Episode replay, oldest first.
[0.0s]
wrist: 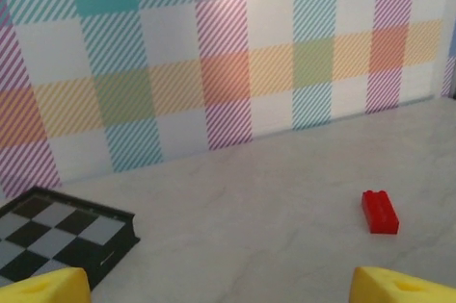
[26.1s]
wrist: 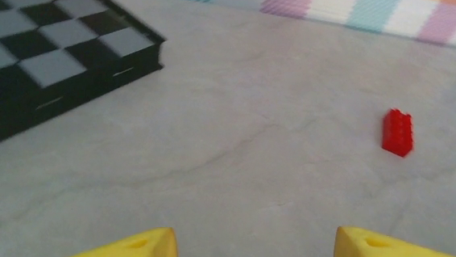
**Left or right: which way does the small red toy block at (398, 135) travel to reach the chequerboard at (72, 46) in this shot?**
left

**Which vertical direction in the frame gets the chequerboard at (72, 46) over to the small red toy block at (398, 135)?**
down

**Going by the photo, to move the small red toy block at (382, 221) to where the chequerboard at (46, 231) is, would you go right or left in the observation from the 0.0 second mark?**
left

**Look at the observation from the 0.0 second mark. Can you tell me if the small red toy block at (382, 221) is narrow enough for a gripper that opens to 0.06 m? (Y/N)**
Y

